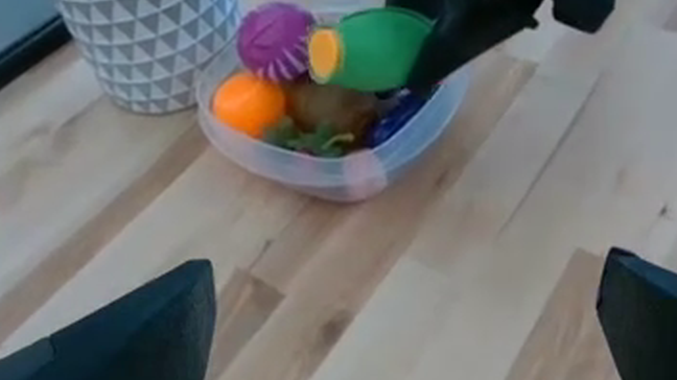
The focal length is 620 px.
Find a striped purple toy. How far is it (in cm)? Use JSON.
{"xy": [273, 33], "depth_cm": 40.4}
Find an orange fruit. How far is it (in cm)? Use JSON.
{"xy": [248, 102], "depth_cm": 41.9}
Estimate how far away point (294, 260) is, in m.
0.390
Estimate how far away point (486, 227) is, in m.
0.386
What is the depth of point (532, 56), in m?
0.488
